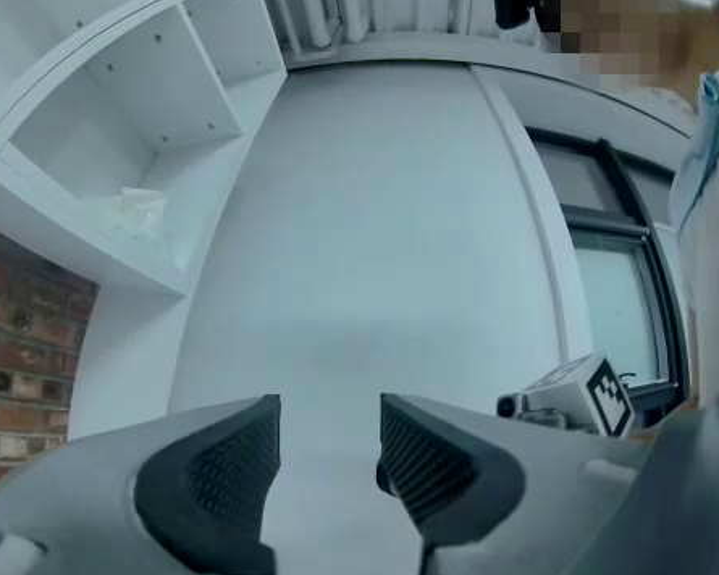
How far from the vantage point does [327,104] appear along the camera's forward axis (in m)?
0.947

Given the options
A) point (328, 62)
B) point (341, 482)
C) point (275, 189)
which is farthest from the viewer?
point (328, 62)

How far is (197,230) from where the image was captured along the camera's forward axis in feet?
1.049

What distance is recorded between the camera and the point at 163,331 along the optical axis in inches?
10.98

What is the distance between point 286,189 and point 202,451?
2.722 ft

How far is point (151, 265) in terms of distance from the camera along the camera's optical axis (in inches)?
9.21

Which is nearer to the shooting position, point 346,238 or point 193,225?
point 193,225

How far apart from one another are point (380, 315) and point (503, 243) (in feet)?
1.355

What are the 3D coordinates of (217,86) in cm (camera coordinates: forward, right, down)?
(28.6, -22.6, -32.9)

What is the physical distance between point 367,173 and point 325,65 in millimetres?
1028

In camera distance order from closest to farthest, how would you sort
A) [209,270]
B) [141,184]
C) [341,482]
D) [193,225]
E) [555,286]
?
[193,225] < [141,184] < [341,482] < [555,286] < [209,270]

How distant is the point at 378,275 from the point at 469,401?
37.8 cm

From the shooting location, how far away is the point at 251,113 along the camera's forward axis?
0.422m

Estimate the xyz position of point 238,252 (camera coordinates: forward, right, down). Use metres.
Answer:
(0.695, -0.374, -0.107)

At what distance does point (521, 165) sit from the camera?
28.70 inches

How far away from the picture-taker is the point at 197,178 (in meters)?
0.358

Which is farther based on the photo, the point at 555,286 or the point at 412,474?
the point at 555,286

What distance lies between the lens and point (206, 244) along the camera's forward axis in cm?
33.2

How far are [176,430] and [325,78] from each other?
1.542 meters

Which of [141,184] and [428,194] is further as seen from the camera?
[428,194]

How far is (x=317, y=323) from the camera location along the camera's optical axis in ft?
1.979

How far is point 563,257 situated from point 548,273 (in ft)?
0.237

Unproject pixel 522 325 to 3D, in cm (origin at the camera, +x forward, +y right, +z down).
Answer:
(56.6, 41.7, 9.9)
